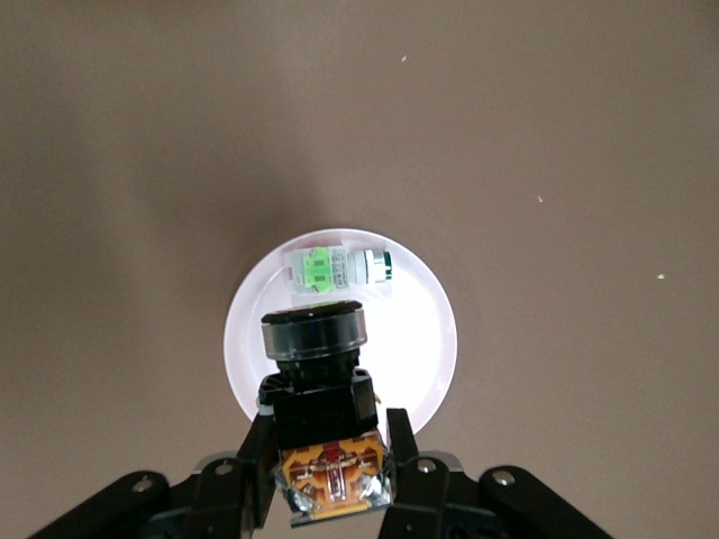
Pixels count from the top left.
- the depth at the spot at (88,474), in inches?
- Roughly 13.5 inches.
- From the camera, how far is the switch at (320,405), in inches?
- Roughly 5.6 inches.
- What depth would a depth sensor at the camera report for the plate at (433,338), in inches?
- Roughly 14.0 inches.
